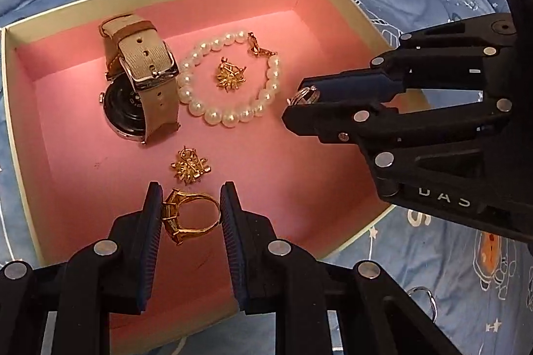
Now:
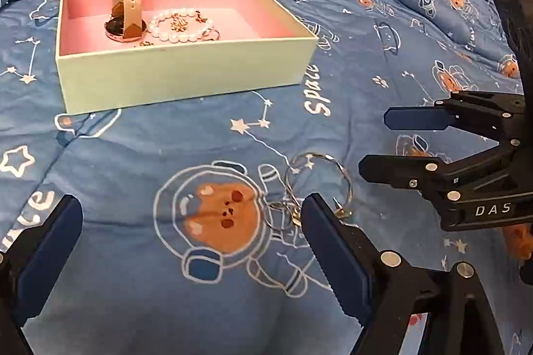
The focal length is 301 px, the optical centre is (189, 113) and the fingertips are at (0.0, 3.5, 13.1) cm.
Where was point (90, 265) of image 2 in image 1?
out of view
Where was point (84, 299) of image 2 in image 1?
out of view
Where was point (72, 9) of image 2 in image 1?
[32, 68]
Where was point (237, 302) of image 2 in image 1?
out of view
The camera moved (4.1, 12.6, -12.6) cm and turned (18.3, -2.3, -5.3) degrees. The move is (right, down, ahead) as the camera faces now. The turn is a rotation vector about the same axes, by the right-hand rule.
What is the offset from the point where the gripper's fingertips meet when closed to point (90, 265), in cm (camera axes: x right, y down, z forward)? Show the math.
Same point in image 1: out of view, so can't triangulate
Depth ≈ 12.5 cm
Right of the camera ≈ -4.7 cm
Down from the camera ≈ 7.3 cm
From the fingertips = (right, down, depth) - fingertips = (-4.7, 7.3, 12.5) - (0.0, 3.5, 13.1) = (-4.7, 3.8, -0.6) cm
Between the fingers? no
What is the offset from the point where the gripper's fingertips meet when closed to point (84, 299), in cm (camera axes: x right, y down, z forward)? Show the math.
Same point in image 1: out of view, so can't triangulate
Depth ≈ 11.2 cm
Right of the camera ≈ -4.8 cm
Down from the camera ≈ 8.5 cm
From the fingertips = (right, down, depth) - fingertips = (-4.8, 8.5, 11.2) - (0.0, 3.5, 13.1) = (-4.8, 5.0, -1.9) cm
Between the fingers? no
